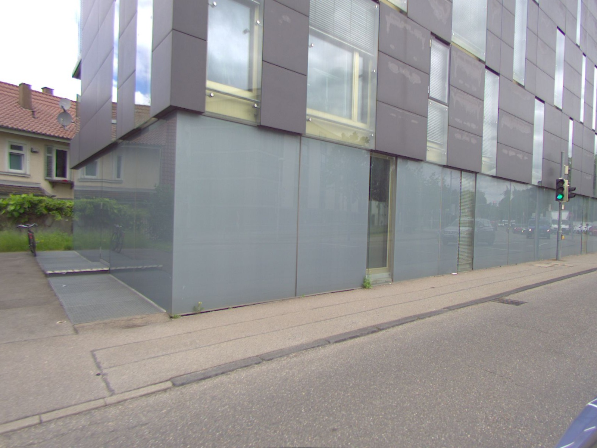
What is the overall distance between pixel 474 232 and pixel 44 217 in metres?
16.9

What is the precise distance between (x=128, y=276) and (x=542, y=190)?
15.2 metres

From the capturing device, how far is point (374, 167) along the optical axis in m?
8.45

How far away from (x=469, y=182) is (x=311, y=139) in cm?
639

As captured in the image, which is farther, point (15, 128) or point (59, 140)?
point (59, 140)

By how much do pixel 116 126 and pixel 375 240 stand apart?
6243 millimetres

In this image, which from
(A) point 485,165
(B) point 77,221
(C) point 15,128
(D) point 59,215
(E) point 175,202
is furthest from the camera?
(C) point 15,128

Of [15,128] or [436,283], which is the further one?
[15,128]

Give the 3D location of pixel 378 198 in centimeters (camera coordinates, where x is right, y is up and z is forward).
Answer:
(222, 69, 1016)

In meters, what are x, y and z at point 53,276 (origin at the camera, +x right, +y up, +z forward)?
(-5.37, -1.10, 8.20)

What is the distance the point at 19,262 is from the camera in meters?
10.1

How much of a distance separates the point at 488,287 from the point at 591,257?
36.0 feet

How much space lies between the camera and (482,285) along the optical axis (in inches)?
339

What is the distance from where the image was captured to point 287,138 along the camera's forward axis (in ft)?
22.5

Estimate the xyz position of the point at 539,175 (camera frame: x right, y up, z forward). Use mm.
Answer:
(9378, 1824, 14289)

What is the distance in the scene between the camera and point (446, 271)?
10306mm

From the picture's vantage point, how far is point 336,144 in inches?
300

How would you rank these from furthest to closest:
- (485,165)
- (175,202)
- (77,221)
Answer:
(77,221) → (485,165) → (175,202)

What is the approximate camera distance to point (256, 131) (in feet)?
21.1

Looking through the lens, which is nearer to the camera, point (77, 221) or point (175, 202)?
point (175, 202)

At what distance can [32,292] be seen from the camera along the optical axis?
656 centimetres

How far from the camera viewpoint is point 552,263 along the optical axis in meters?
13.0

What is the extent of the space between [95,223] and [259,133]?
45.3 feet
